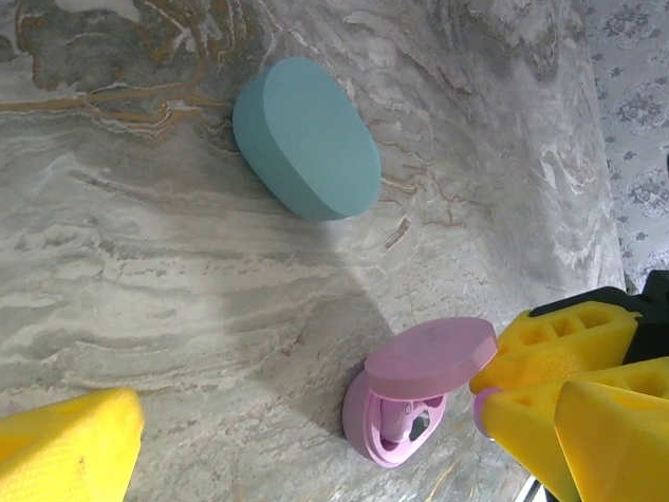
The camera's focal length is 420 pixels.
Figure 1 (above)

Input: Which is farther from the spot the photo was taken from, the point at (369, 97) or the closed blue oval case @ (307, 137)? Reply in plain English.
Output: Looks like the point at (369, 97).
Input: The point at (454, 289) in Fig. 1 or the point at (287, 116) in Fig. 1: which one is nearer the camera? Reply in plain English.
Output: It's the point at (287, 116) in Fig. 1.
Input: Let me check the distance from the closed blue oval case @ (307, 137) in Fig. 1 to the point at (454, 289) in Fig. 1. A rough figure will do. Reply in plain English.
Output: Estimated: 14 centimeters.
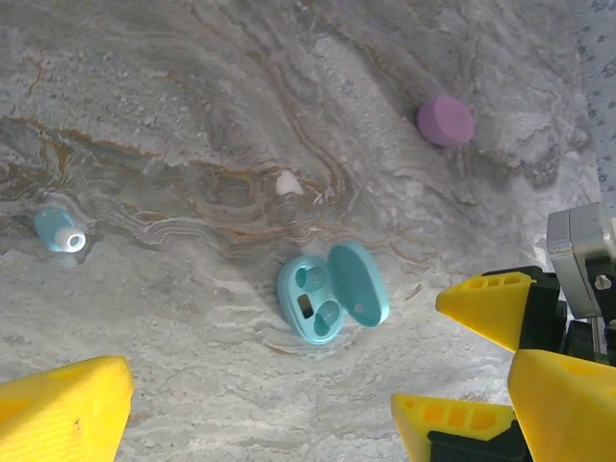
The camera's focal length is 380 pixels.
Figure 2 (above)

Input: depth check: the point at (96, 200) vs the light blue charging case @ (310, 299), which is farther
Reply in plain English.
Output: The light blue charging case @ (310, 299) is deeper.
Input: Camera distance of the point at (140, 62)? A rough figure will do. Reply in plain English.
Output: Close to 22 centimeters.
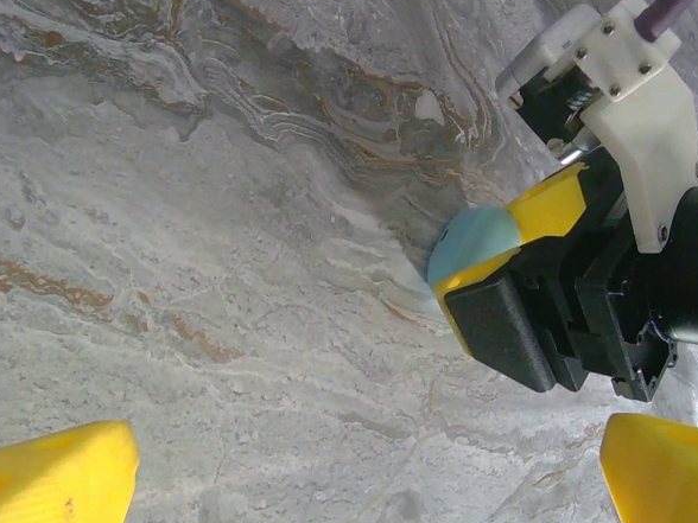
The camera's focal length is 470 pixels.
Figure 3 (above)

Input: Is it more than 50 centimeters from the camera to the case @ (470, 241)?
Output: no
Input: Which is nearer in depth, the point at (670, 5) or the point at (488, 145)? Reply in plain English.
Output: It's the point at (670, 5).
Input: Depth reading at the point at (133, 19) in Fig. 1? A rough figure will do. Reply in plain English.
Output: That's 12 centimeters.
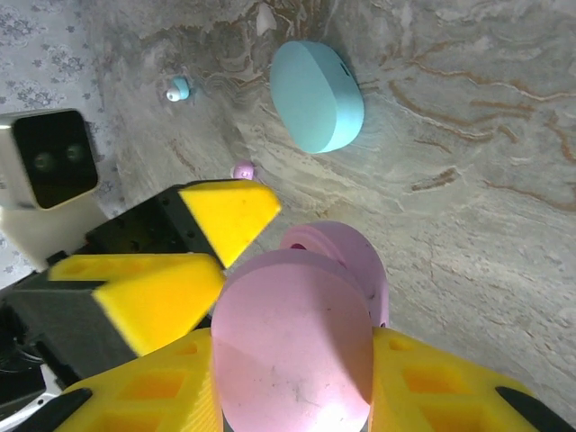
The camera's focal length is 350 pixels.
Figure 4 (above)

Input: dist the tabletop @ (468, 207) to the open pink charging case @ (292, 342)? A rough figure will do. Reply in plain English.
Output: About 11 centimeters, straight-line.
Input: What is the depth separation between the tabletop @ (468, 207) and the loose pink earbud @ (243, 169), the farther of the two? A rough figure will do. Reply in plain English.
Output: About 12 centimeters.
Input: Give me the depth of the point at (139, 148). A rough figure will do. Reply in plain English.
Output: 51 centimeters or so.
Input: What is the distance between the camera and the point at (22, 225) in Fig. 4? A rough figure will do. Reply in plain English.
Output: It's about 17 centimeters away.
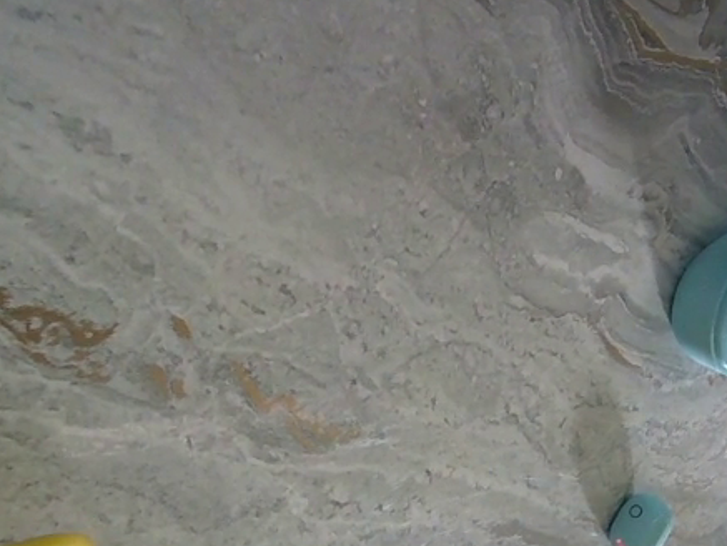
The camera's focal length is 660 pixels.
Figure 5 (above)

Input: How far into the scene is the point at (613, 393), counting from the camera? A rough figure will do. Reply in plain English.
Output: The point at (613, 393) sits about 18 centimeters away.
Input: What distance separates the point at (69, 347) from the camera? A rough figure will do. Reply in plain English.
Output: The camera is 10 centimeters from the point at (69, 347).
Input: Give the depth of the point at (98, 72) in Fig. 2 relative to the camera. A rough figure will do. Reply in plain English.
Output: The depth is 20 centimeters.
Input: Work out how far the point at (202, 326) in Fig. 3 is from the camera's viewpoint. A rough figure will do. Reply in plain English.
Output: I'd say 19 centimeters.
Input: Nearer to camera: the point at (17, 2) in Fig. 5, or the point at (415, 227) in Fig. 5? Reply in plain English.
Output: The point at (17, 2) in Fig. 5.
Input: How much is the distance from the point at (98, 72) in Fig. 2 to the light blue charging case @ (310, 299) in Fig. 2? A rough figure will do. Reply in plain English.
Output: Roughly 18 centimeters.
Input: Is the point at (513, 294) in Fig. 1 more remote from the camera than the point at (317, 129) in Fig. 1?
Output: yes
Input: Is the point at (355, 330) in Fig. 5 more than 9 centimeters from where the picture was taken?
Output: yes
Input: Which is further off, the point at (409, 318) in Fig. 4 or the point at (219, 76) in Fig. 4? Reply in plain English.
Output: The point at (219, 76) in Fig. 4 is more distant.
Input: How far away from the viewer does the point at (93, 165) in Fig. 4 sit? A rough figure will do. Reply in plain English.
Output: 18 centimeters or so.
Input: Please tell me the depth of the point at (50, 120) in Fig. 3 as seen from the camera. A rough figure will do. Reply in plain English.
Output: About 16 centimeters.
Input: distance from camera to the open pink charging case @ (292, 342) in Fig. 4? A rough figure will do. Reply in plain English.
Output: 8 centimeters or so.
